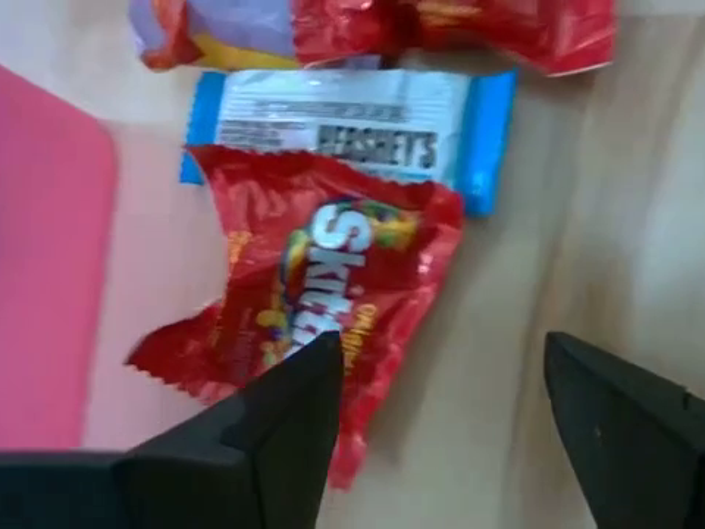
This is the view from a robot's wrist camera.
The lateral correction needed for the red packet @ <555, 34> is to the right.
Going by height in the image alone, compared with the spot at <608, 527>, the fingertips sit higher.
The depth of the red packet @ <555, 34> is 4.2 inches.
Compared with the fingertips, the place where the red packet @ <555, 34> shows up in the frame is higher.
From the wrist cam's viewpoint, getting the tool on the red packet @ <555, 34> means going up.
